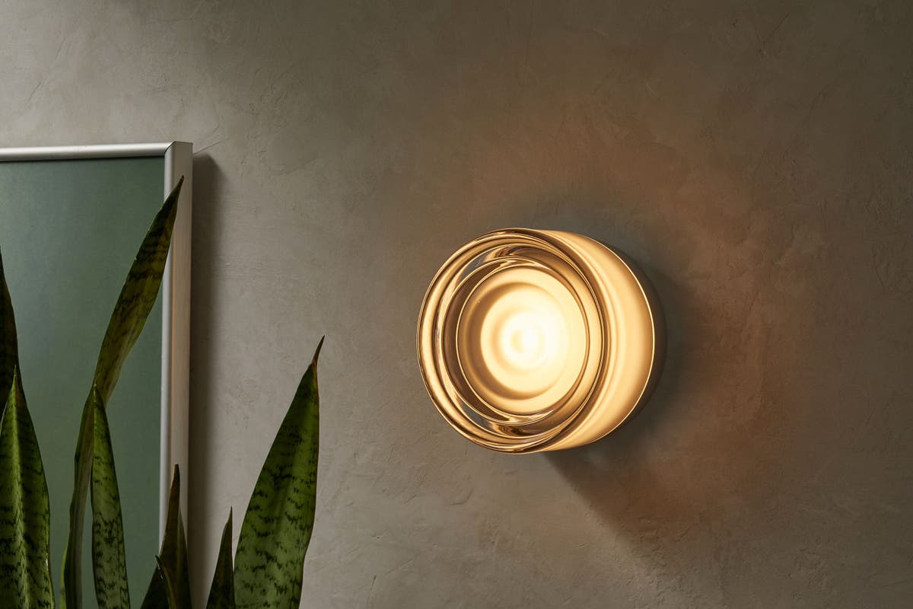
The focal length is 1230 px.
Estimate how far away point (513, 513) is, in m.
0.867
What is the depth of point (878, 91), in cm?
77.4
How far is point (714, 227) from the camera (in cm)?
81.5
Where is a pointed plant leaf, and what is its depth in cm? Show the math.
Location: (136, 296)
Edges: (101, 398), (182, 177)
Span in the image = √((182 − 101)² + (398 − 177)²) = 235 px
Physical span ≈ 15.0 cm
Distance from the camera = focal length × physical span / span in the image = 1230 × 15.0 / 235 = 78.5 cm
